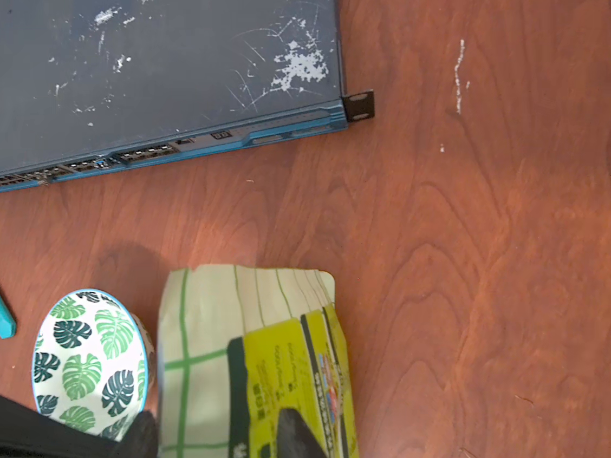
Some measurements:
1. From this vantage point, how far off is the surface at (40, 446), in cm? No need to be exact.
8 cm
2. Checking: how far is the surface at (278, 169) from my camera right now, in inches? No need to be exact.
12 in
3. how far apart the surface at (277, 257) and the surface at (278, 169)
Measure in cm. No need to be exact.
7 cm
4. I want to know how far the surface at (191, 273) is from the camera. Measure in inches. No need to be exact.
4 in
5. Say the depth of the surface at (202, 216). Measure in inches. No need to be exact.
13 in
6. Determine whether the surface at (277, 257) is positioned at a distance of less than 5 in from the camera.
No
